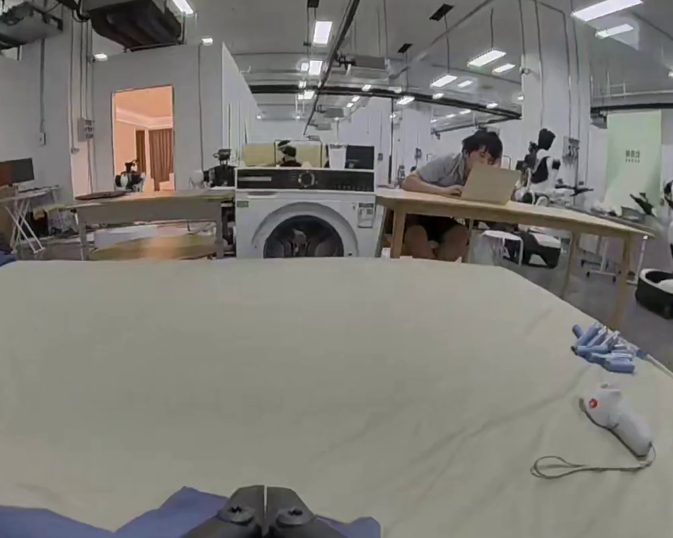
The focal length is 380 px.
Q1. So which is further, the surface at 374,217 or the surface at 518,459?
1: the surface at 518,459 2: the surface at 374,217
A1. 2

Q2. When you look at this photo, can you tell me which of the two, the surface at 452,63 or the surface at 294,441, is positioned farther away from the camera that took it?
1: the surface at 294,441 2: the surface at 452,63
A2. 2

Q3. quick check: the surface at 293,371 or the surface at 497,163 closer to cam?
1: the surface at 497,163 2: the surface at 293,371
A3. 2

